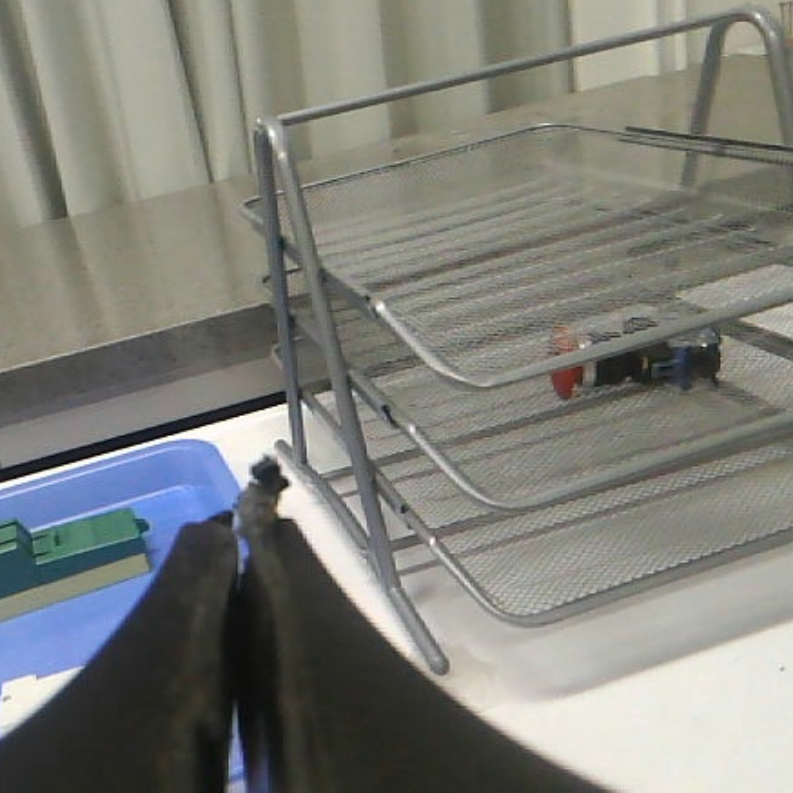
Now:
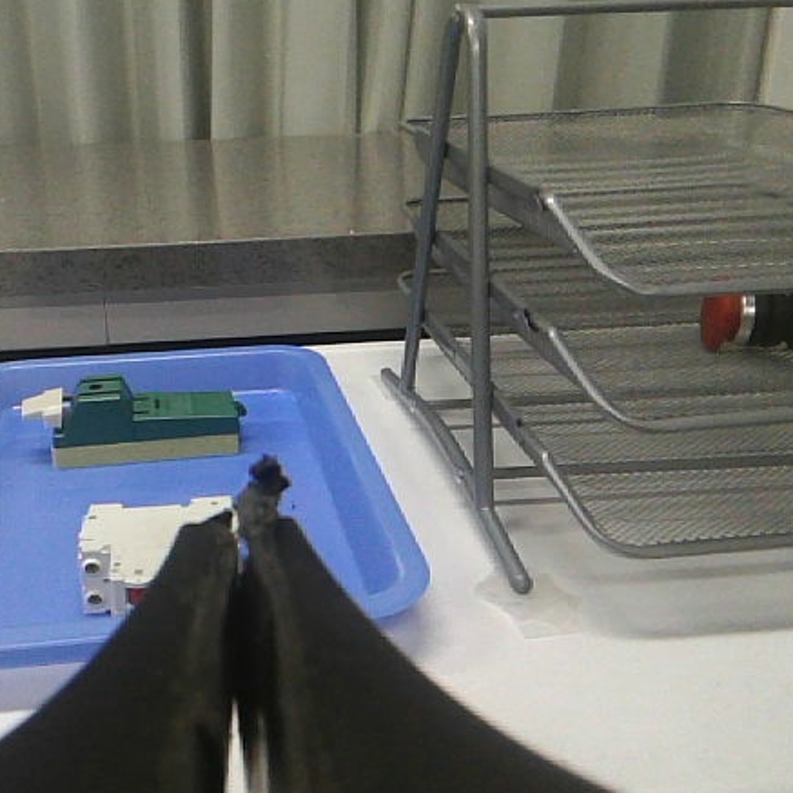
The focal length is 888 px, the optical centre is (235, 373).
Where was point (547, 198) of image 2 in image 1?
[377, 305]
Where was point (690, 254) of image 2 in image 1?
[523, 322]
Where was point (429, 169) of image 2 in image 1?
[271, 260]
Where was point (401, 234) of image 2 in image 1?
[266, 305]
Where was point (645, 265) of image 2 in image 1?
[484, 348]
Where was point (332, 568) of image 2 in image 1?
hidden
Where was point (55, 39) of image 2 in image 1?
out of view
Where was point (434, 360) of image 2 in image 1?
[323, 421]
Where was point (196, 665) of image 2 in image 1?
on the gripper
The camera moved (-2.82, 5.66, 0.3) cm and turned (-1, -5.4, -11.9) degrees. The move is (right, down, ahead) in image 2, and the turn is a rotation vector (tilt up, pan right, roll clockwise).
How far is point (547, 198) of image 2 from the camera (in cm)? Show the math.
In image 1: (377, 305)
Lens distortion: small
With the camera's turn undone = (377, 305) rotated by (1, 5.4, 11.9) degrees = (477, 328)
Parallax in y = 328 - 198 = 130 px
Pixels from centre = 328 - 373 = -45 px
Depth = (focal length · move down - pixels from centre · move ahead) / parallax = (888 · 5.66 - (-45) · 0.3) / 130 = (5026.08 - (-13.5)) / 130 = 5039.58 / 130 = 38.8 cm
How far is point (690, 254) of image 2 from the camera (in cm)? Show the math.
In image 1: (523, 322)
Lens distortion: small
With the camera's turn undone = (523, 322) rotated by (1, 5.4, 11.9) degrees = (625, 376)
Parallax in y = 376 - 254 = 122 px
Pixels from centre = 376 - 373 = 3 px
Depth = (focal length · move down - pixels from centre · move ahead) / parallax = (888 · 5.66 - 3 · 0.3) / 122 = (5026.08 - 0.9) / 122 = 5025.18 / 122 = 41.2 cm
